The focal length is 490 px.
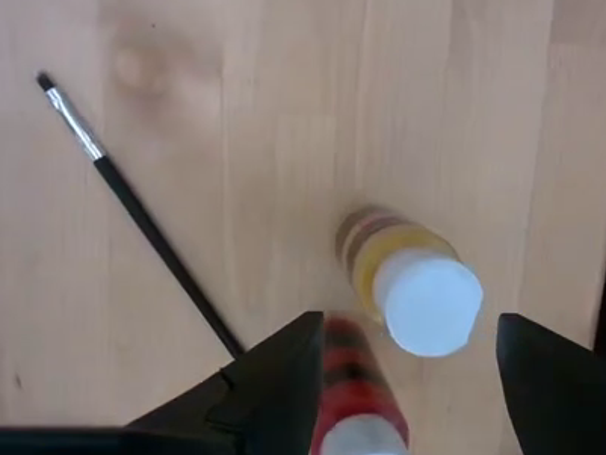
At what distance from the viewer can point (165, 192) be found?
213 mm

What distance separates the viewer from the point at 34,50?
0.202m

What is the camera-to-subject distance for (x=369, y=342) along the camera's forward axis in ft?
0.745

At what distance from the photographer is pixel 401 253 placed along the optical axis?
143mm

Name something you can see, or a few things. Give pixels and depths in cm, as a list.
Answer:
- brush (142,219): 21.1 cm
- yellow bottle (408,278): 12.8 cm
- red bottle (358,416): 14.9 cm

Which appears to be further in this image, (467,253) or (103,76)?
(467,253)

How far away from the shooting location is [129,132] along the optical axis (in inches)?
8.22

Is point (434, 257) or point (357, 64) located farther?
point (357, 64)

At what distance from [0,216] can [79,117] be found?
0.051 metres

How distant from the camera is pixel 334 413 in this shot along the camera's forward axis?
0.503 ft

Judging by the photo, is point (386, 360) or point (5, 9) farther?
point (386, 360)

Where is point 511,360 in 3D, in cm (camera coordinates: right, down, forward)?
(4.1, 2.6, 9.1)

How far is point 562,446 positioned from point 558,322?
0.186 meters

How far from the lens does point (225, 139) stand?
21.1 centimetres

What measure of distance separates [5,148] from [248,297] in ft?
0.365

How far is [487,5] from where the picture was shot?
0.684 feet

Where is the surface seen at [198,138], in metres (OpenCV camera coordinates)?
(-0.042, -0.037, 0.210)

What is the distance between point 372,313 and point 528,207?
0.121 meters
